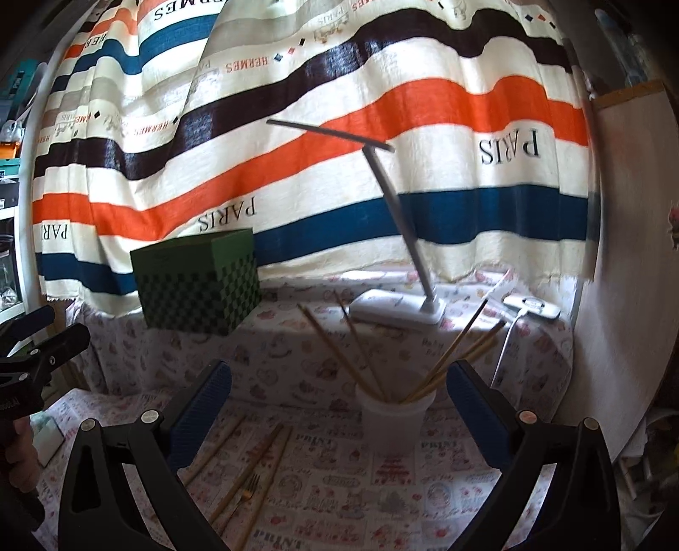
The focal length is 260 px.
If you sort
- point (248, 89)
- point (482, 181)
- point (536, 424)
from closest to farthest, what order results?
point (536, 424), point (482, 181), point (248, 89)

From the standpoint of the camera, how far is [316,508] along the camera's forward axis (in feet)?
0.69

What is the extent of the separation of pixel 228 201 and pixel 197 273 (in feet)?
0.64

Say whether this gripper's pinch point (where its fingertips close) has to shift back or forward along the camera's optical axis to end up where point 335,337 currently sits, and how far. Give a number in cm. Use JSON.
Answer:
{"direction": "forward", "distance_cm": 20.8}

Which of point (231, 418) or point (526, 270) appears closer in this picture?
point (526, 270)

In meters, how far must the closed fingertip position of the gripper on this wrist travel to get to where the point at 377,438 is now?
0.22

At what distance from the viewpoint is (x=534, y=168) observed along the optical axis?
0.678ft

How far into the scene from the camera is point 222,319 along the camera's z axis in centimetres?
32.4

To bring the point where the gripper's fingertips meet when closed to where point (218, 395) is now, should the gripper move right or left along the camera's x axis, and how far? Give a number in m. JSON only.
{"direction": "left", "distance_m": 0.050}

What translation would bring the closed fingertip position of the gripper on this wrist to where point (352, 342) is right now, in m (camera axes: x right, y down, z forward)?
(0.015, 0.038, 0.206)

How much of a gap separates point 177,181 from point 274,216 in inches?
7.21

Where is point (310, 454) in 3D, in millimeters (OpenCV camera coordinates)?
(-38, 223, 291)

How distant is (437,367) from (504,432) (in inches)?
9.18

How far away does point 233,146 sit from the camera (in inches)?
14.27

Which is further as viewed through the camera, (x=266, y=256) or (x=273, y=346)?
(x=266, y=256)

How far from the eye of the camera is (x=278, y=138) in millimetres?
396

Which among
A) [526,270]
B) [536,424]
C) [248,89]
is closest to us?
[536,424]

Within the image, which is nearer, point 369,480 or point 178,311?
point 369,480

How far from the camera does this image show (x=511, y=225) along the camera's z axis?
283 mm

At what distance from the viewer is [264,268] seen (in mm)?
448

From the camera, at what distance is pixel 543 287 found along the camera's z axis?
374 mm

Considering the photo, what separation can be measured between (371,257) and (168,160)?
0.37 metres

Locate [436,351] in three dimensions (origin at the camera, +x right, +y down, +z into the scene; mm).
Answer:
(129, 88, 325)

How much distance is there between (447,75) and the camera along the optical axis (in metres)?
0.22

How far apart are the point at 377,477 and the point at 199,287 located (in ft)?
1.09

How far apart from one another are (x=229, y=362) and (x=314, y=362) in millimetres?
138

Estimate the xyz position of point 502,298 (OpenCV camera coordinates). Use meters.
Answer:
(0.269, 0.021, 0.370)
